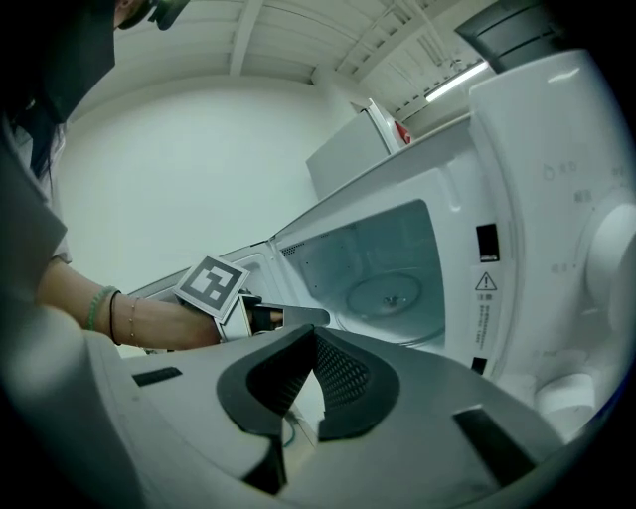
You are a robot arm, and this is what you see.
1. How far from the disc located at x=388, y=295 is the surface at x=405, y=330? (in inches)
4.2 in
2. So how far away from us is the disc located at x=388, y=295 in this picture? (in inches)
12.2 in
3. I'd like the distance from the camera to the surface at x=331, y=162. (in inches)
32.1 in
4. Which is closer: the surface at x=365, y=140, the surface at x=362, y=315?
The surface at x=362, y=315
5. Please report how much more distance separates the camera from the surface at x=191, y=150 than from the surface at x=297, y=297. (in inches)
12.0 in
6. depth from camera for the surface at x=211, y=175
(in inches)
27.2 in
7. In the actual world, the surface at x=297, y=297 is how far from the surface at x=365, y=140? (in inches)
30.0 in
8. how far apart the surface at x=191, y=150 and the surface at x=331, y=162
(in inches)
33.5 in
